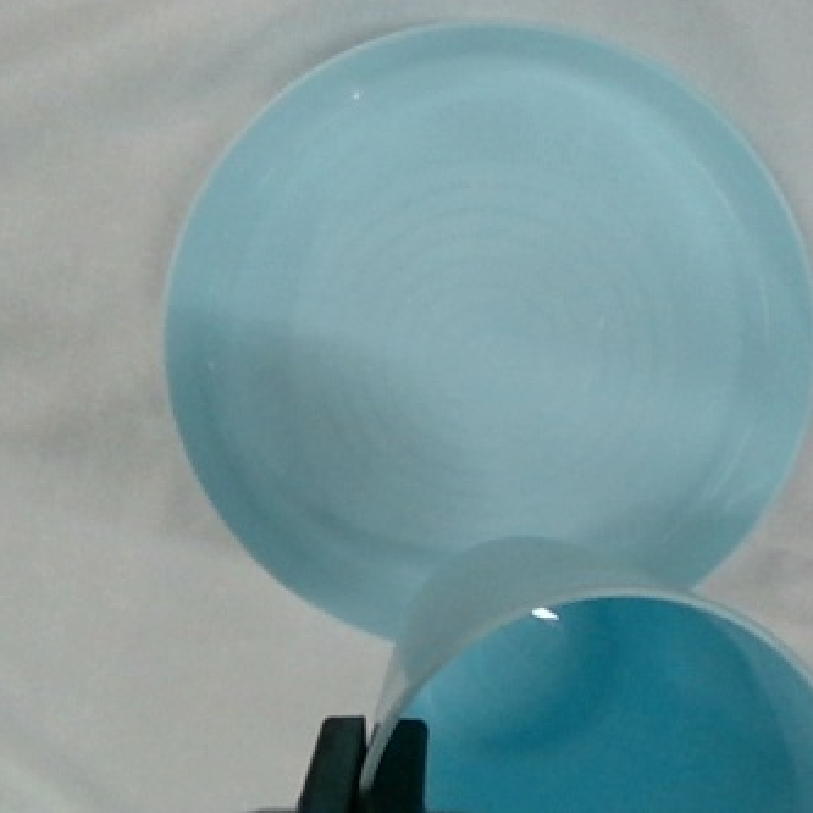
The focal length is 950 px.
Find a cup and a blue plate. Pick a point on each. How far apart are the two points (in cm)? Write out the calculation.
Cup: at (609, 711), depth ≈ 21.7 cm
Blue plate: at (489, 289), depth ≈ 27.6 cm
Difference in the image plane ≈ 11.0 cm
Depth difference = 27.6 - 21.7 = 5.9 cm
Distance = sqrt(difference in the image plane^2 + depth difference^2) = sqrt(11.0^2 + 5.9^2) = 12.5 cm
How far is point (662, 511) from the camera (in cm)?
29.3
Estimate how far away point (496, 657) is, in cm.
23.0
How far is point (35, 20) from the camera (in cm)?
26.4
